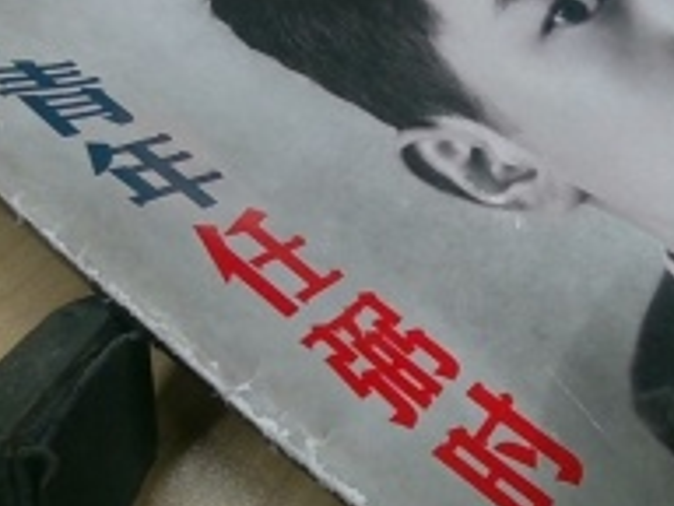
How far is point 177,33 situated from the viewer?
12.5 cm

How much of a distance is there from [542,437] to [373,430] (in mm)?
20

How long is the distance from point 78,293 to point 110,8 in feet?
0.159

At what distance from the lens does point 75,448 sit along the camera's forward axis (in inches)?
2.68

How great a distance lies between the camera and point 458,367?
0.091 meters

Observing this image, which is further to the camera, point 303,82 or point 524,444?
point 303,82

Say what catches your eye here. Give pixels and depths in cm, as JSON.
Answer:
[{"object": "magazine", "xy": [303, 135], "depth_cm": 11.2}]

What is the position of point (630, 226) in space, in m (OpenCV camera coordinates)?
(0.041, -0.004, 0.106)

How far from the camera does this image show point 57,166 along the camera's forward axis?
0.311ft

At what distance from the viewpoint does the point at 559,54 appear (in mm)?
129

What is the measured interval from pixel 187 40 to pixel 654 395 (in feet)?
0.288

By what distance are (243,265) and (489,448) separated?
0.120 ft

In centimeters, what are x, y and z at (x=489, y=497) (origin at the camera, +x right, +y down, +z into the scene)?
(1.7, 2.6, 8.1)

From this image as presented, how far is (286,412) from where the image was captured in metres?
0.081

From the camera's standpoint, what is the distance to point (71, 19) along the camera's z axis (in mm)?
121

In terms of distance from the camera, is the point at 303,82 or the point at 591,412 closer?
the point at 591,412

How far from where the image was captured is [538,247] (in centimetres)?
10.3

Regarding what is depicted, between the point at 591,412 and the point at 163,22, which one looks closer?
the point at 591,412
